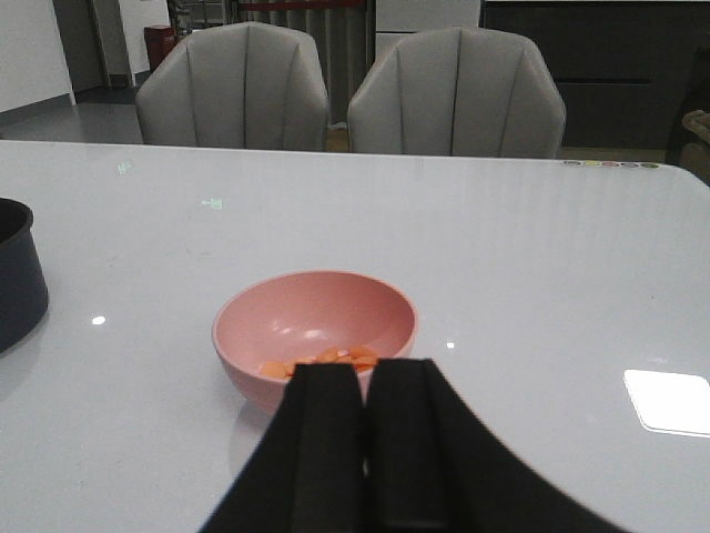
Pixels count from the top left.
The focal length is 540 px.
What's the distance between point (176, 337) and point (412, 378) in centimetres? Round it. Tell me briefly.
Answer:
Approximately 38 centimetres.
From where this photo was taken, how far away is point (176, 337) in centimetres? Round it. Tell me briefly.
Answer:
It's roughly 45 centimetres from the lens.
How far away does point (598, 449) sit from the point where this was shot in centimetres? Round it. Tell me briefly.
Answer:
It's 34 centimetres away.
